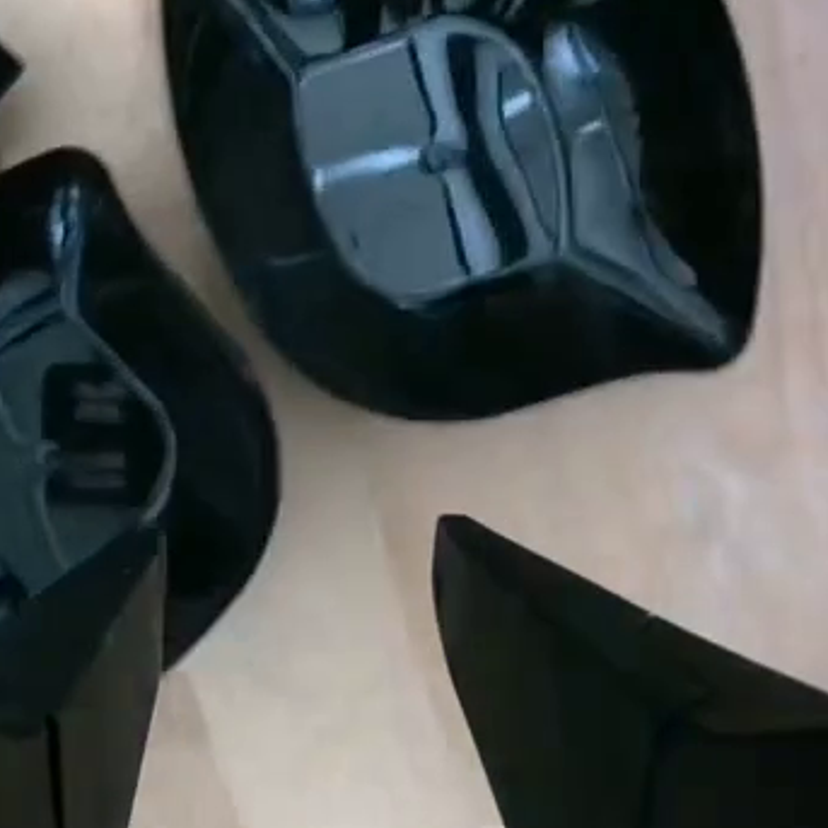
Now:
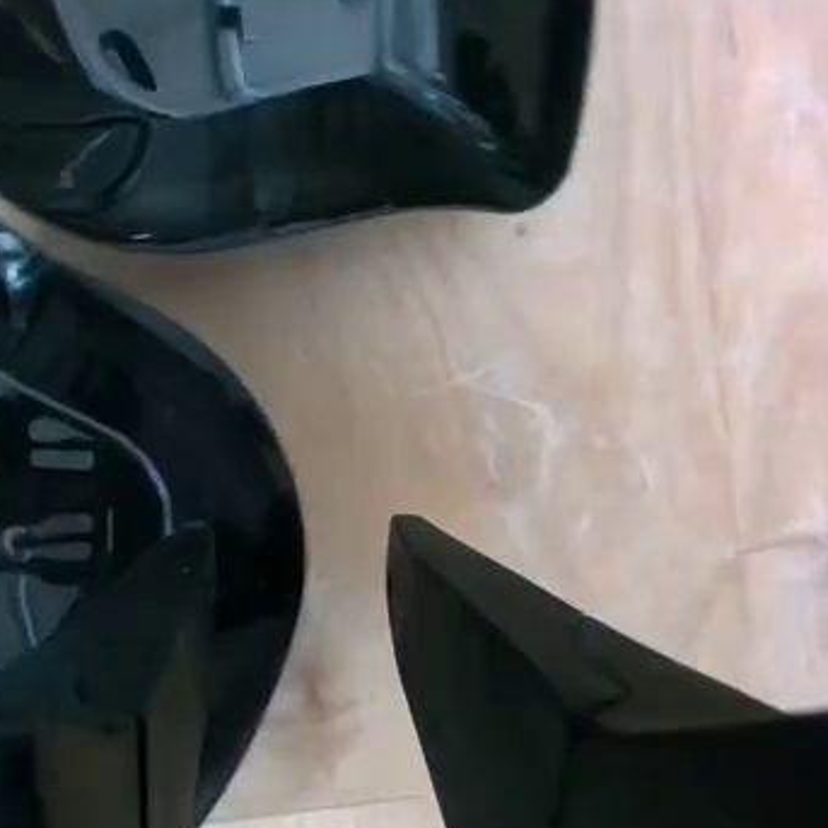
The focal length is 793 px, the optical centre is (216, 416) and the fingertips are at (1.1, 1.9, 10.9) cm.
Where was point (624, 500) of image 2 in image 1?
[801, 536]
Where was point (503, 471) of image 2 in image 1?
[702, 524]
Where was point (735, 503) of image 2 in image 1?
out of view
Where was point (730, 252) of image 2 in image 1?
out of view
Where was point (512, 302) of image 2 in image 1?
[699, 400]
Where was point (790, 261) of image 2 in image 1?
out of view
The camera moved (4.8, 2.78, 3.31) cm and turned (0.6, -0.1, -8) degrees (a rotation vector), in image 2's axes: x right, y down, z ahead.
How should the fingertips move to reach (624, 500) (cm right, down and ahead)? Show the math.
In image 1: (801, 536)
Lens distortion: small
Without the rotation = (801, 536) rotated by (-0.6, 0.1, 8) degrees = (781, 625)
Shift in x = 781 - 624 = 157 px
Pixels from centre = 781 - 216 = 565 px
Depth = (focal length * move right - pixels from centre * move ahead) / shift = (793 * 4.8 - 565 * 3.31) / 157 = (3806.4 - 1870.15) / 157 = 1936.25 / 157 = 12.3 cm
Right of the camera = (x - centre x) * depth / focal length = (624 - 216) * 12.3 / 793 = 6.3 cm
Down from the camera = (y - centre y) * depth / focal length = (500 - 416) * 12.3 / 793 = 1.3 cm
Offset = (right, down, depth) - fingertips = (6.3, 1.3, 12.3) - (1.1, 1.9, 10.9) = (5.2, -0.6, 1.4) cm
Between the fingers? no
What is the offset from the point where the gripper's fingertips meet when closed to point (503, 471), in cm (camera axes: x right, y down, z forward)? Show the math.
In image 1: (702, 524)
Lens distortion: small
Without the rotation = (702, 524) rotated by (-0.6, 0.1, 8) degrees = (684, 599)
Shift in x = 684 - 503 = 181 px
Pixels from centre = 684 - 216 = 468 px
Depth = (focal length * move right - pixels from centre * move ahead) / shift = (793 * 4.8 - 468 * 3.31) / 181 = (3806.4 - 1549.08) / 181 = 2257.32 / 181 = 12.5 cm
Right of the camera = (x - centre x) * depth / focal length = (503 - 216) * 12.5 / 793 = 4.5 cm
Down from the camera = (y - centre y) * depth / focal length = (471 - 416) * 12.5 / 793 = 0.9 cm
Offset = (right, down, depth) - fingertips = (4.5, 0.9, 12.5) - (1.1, 1.9, 10.9) = (3.4, -1.0, 1.6) cm
Between the fingers? no
